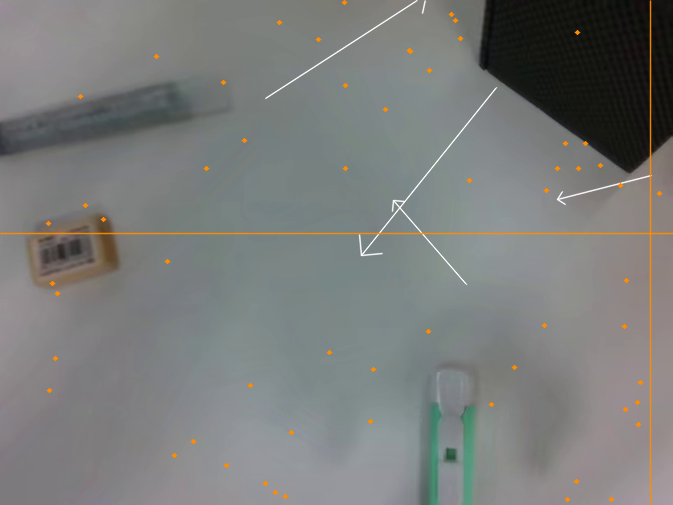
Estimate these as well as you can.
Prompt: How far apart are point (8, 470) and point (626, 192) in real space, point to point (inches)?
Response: 10.3

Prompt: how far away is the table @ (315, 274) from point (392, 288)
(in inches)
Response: 1.2

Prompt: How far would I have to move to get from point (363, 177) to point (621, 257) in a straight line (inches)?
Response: 3.9

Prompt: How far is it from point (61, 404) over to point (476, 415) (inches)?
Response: 6.4

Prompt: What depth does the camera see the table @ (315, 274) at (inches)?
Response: 9.8

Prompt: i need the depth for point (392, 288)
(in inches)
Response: 9.5

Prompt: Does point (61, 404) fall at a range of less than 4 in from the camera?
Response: no

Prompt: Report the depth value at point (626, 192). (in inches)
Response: 9.2

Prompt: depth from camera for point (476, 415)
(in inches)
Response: 9.1

